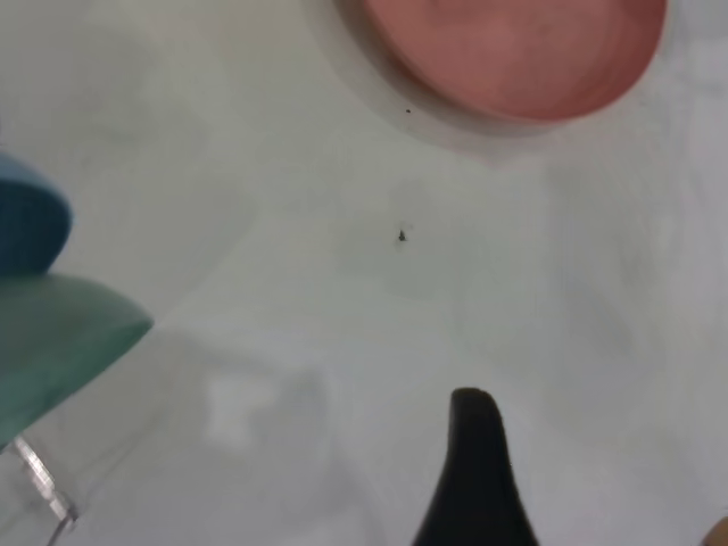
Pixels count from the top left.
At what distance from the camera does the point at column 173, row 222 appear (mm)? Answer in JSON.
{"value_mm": 316}
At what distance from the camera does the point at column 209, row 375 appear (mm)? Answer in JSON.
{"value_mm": 313}
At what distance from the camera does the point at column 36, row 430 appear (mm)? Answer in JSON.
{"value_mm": 284}
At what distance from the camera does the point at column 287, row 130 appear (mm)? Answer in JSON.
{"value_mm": 341}
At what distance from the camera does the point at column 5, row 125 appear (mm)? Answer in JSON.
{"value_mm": 295}
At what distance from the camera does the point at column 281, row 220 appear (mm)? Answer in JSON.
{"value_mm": 335}
